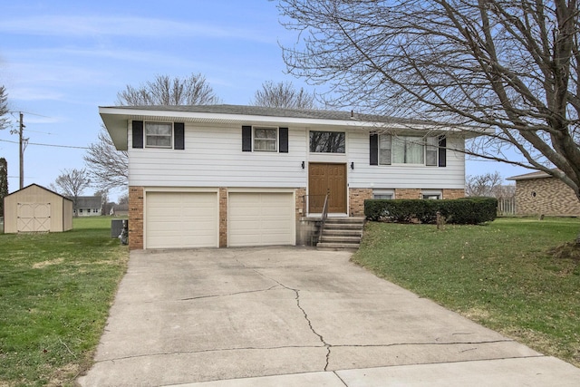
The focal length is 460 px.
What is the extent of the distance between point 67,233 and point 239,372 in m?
22.4

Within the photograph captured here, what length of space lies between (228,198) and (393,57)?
384 inches

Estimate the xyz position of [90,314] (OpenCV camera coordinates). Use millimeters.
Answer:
(-2635, 1589, 6062)

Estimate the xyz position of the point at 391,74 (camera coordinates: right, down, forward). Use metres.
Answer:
(1.59, -1.87, 7.23)

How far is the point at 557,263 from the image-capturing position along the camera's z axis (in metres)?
8.84

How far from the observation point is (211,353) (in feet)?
15.4

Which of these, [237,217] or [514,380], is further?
[237,217]

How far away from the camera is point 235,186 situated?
51.3ft

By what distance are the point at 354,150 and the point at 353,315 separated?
11.1 m

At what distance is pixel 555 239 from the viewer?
11688mm

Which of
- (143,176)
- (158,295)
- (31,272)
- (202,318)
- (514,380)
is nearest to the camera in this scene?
(514,380)

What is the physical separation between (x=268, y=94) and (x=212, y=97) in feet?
13.8

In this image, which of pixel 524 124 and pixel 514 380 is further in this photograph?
pixel 524 124

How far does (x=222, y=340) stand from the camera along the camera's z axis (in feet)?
16.8

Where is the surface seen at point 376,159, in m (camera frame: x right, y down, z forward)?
(3.19, -1.24, 16.97)

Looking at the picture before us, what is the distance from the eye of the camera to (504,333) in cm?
549

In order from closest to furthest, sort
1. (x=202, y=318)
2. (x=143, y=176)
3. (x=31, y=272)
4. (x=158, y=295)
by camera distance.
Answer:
(x=202, y=318) < (x=158, y=295) < (x=31, y=272) < (x=143, y=176)

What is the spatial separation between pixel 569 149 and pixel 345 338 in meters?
4.72

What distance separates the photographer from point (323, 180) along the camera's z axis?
16.6m

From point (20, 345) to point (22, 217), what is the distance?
2207 cm

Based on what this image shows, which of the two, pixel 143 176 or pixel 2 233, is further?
pixel 2 233

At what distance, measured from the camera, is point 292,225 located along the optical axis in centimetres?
1630

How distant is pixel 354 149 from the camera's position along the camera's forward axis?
16.8 m
